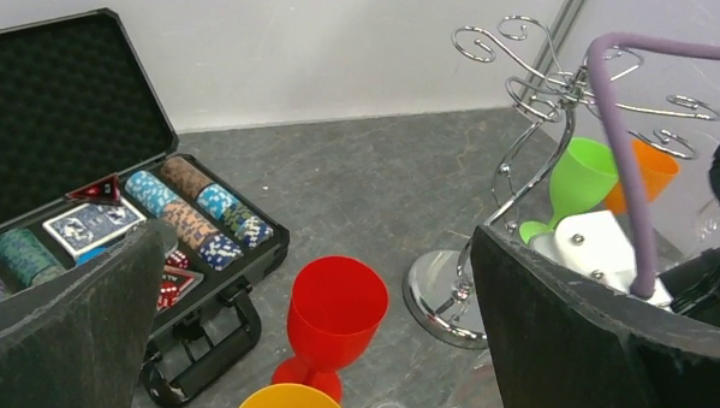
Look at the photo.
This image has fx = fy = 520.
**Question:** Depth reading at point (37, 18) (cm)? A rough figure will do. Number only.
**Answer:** 63

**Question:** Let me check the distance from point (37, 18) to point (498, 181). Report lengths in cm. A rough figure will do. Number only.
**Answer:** 75

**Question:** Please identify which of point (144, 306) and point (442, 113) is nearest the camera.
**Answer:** point (144, 306)

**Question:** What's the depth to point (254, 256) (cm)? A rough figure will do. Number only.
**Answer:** 59

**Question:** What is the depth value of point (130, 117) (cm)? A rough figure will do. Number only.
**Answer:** 66

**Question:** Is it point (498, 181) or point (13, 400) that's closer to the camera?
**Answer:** point (13, 400)

